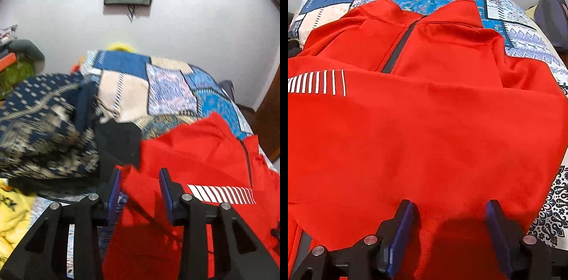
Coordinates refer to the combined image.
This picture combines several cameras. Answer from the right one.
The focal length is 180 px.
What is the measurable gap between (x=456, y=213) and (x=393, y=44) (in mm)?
212

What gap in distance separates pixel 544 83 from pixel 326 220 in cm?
22.8

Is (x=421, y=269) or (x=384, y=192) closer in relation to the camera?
(x=421, y=269)

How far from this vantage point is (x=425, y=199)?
113 millimetres

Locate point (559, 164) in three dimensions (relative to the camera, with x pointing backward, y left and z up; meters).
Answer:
(-0.114, -0.102, -0.017)

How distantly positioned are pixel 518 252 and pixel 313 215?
0.13m

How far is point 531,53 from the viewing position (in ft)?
0.81

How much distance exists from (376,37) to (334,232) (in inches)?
9.42

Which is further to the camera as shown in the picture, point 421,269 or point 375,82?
point 375,82

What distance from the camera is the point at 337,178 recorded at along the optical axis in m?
0.12

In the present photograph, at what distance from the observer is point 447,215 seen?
0.11 metres

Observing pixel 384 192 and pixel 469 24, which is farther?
pixel 469 24

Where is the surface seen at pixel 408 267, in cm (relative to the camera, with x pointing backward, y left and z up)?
(-8.9, 1.4, -7.5)

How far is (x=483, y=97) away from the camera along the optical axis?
0.15 meters

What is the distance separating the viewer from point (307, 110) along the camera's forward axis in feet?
0.50

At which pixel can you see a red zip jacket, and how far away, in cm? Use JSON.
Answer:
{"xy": [409, 127], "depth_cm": 14.1}

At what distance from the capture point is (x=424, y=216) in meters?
0.11

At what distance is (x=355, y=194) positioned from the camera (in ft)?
0.38
